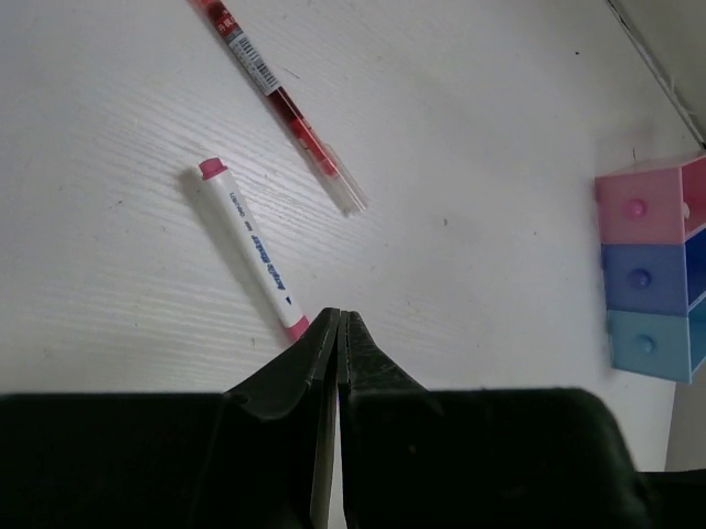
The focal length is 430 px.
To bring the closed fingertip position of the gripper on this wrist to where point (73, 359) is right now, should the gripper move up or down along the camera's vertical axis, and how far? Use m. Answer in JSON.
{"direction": "down", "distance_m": 0.021}

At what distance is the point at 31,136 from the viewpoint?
168mm

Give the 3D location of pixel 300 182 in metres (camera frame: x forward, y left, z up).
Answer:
(0.242, 0.031, 0.049)

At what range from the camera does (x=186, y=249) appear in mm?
206

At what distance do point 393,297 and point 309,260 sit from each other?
0.07 meters

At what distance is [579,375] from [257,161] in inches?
15.72

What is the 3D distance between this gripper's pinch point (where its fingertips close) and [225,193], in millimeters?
102

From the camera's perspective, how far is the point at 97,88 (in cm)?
18.1

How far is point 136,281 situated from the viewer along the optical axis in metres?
0.19

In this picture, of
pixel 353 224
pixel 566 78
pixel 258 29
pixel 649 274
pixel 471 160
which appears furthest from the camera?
pixel 649 274

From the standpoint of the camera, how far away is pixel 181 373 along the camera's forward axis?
207mm

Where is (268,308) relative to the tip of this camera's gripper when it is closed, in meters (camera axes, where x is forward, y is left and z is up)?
(0.084, 0.041, -0.004)

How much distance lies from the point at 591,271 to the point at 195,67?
0.42 metres

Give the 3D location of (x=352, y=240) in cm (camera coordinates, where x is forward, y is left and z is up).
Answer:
(26.5, 0.2, 1.8)

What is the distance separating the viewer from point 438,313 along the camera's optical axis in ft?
1.03

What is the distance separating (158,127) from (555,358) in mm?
391

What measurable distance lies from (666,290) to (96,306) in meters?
0.49

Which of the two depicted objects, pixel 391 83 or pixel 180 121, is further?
pixel 391 83

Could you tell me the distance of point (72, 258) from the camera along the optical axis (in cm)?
17.8

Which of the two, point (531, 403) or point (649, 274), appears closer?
point (531, 403)

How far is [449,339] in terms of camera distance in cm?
32.2

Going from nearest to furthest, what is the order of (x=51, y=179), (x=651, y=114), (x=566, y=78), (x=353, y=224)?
(x=51, y=179) → (x=353, y=224) → (x=566, y=78) → (x=651, y=114)

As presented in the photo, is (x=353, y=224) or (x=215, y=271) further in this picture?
(x=353, y=224)

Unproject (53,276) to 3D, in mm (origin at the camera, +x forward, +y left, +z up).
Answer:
(174, 124, -2)

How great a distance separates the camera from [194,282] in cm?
20.9

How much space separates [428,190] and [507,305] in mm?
132

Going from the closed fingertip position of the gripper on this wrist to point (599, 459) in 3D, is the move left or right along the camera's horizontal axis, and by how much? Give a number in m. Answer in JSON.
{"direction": "right", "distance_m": 0.024}
